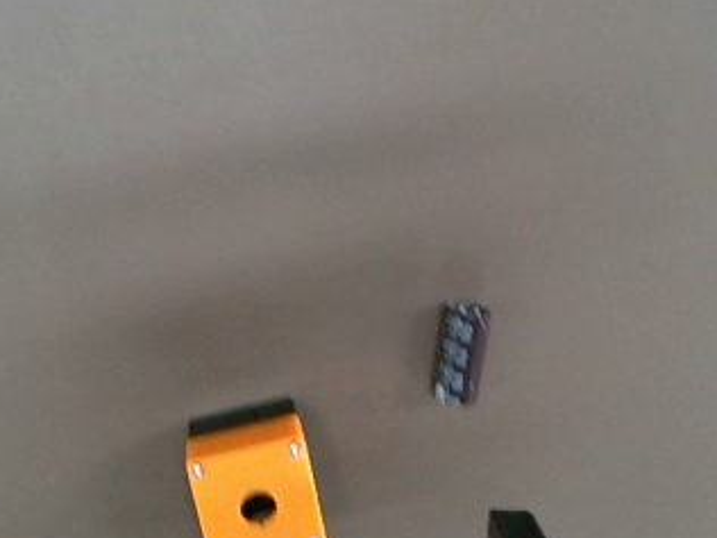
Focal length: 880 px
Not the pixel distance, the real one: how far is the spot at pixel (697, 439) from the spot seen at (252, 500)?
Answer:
12.8 inches.
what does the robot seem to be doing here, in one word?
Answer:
grasping
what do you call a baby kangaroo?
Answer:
a baby kangaroo is called a joey.
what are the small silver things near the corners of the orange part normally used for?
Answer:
fastening parts together
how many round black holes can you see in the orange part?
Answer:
there is one round black hole.
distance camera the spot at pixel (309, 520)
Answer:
21.3 inches.
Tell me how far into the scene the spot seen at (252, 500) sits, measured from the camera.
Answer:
21.5 inches.
